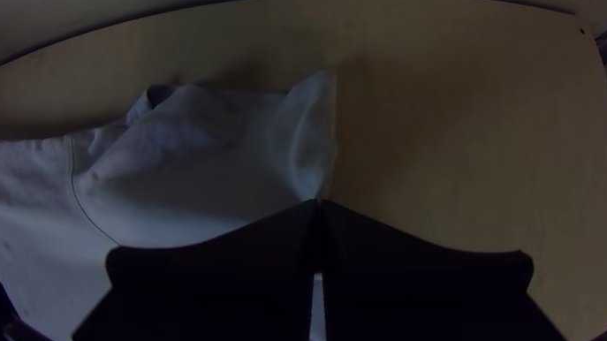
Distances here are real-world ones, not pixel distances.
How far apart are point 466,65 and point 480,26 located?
0.044 m

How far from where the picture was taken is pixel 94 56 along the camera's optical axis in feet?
0.680

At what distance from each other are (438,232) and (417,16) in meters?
0.159

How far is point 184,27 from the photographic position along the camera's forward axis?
0.204 m

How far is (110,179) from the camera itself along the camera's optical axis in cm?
15.9

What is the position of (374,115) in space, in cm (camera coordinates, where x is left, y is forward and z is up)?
(-4.6, 19.2, 3.6)

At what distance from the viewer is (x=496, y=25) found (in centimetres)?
19.3

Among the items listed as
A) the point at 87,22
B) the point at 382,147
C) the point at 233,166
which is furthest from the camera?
the point at 87,22

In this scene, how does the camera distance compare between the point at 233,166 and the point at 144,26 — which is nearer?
the point at 233,166

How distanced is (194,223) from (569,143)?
286 mm

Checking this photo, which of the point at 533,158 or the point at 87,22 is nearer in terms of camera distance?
the point at 533,158

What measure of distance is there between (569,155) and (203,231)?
0.279 meters

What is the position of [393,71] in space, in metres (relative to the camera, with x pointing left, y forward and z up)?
(-0.062, 0.194, 0.067)

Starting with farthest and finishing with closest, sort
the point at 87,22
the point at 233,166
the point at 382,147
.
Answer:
the point at 87,22 > the point at 382,147 > the point at 233,166

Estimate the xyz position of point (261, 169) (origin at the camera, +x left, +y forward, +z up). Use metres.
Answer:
(0.024, 0.170, 0.001)

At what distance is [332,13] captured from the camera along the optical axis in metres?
0.200

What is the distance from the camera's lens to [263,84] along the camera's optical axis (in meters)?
0.197

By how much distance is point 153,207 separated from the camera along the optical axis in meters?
0.159

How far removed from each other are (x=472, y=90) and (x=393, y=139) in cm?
7.3

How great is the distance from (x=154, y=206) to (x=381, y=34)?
0.617 ft

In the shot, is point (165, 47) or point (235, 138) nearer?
point (235, 138)

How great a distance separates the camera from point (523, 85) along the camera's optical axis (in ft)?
0.617

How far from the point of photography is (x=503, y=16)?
0.635 ft
